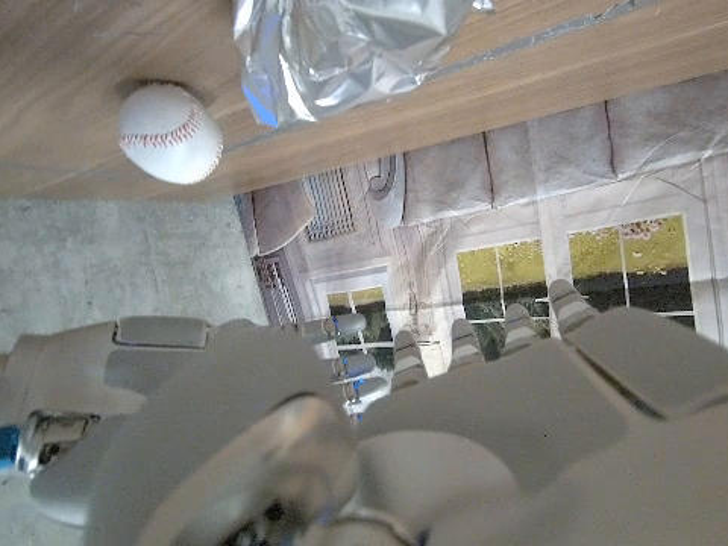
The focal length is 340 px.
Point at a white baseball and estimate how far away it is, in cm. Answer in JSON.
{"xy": [170, 132], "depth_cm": 26.3}
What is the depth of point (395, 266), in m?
0.716
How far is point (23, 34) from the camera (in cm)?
20.2
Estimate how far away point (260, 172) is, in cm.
62.3
